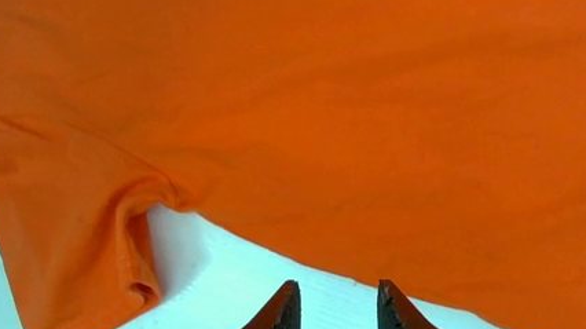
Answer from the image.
Q1. If the robot turned its wrist camera as little as possible so that the t-shirt @ (486, 94) ended up dead centre, would it turn right or left?
(a) right (b) left
A1. a

Q2. If a spotlight crossed the photo starting at the left edge, would it light the t-shirt @ (486, 94) after or before lighting the centre?
(a) before (b) after
A2. b

